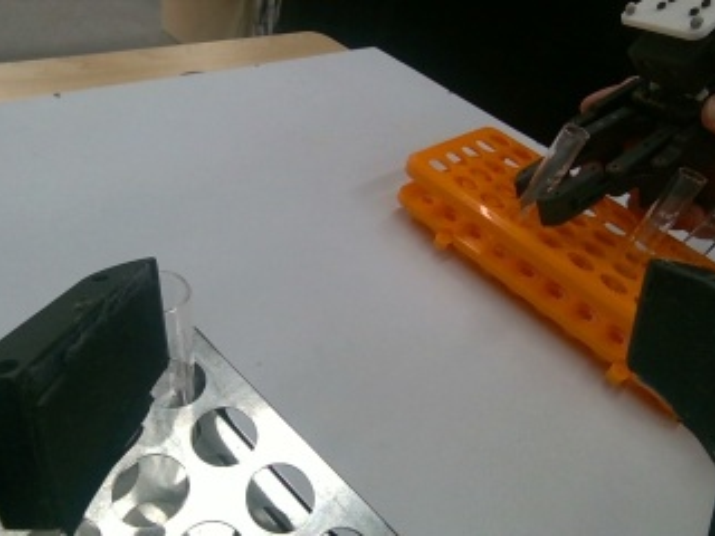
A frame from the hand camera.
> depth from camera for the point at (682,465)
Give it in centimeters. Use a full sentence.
In camera coordinates, the point at (682,465) has a depth of 27.1 centimeters.
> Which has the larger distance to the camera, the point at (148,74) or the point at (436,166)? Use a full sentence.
Between the point at (148,74) and the point at (436,166), the object deeper in the scene is the point at (148,74).
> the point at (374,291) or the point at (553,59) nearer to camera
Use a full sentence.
The nearer to the camera, of the point at (374,291) and the point at (553,59), is the point at (374,291).
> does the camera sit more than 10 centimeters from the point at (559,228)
Yes.
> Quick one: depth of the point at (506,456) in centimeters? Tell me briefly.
The scene depth at the point at (506,456) is 24.6 centimeters.
